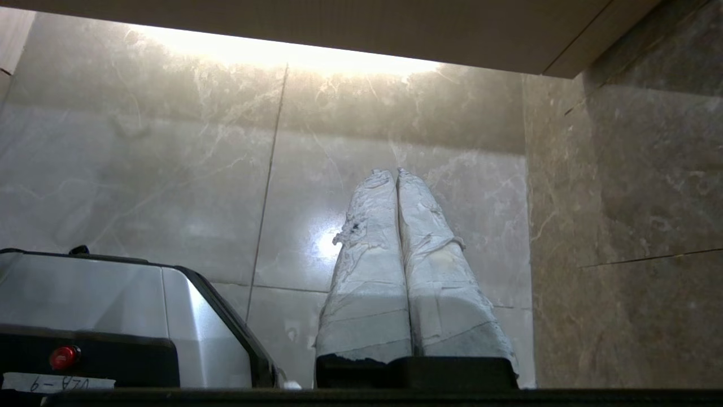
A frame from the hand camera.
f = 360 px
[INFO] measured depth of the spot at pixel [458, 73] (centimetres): 86.9
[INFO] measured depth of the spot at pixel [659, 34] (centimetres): 48.3
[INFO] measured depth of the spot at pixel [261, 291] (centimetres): 70.1
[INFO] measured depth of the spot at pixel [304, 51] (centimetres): 84.3
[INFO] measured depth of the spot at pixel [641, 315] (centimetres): 48.3
